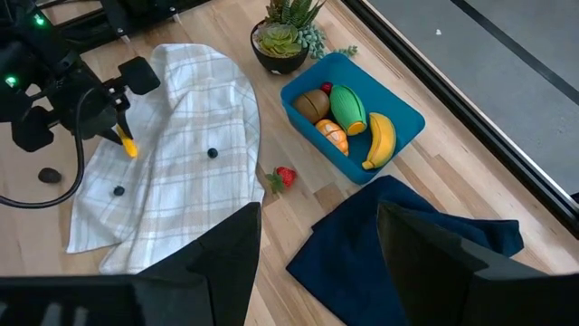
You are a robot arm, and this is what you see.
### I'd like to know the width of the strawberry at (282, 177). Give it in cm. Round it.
Best guess: 4 centimeters.

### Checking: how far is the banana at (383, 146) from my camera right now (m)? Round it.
About 0.43 meters.

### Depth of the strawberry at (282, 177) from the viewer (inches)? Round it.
17 inches from the camera.

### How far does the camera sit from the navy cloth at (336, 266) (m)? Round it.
Roughly 0.39 meters.

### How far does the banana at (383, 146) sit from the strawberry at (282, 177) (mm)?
Approximately 154 millimeters.

